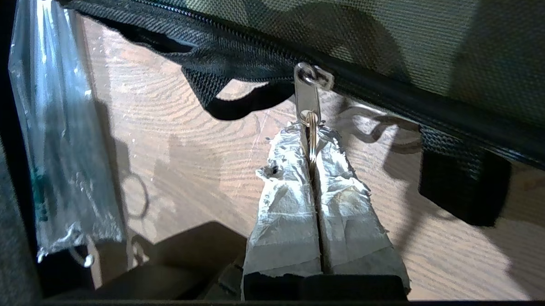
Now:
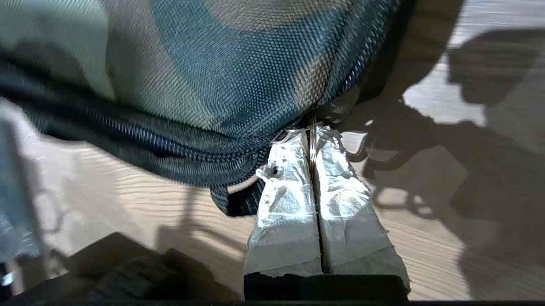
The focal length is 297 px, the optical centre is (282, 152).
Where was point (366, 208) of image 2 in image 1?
on the gripper
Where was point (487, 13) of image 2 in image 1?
out of view
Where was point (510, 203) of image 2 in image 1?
out of view
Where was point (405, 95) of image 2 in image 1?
out of view
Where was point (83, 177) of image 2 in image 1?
[179, 162]
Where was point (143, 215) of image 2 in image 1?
[249, 203]
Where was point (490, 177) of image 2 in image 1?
out of view
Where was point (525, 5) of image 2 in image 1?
out of view
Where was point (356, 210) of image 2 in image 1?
on the gripper
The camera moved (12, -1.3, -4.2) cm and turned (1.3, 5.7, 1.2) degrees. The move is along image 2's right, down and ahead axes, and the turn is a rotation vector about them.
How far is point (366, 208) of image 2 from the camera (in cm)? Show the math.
Match in image 1: it moves with the camera, so can't triangulate
Estimated depth ≈ 9.7 cm
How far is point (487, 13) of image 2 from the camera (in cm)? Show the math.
Match in image 1: out of view, so can't triangulate
Estimated depth ≈ 20.2 cm
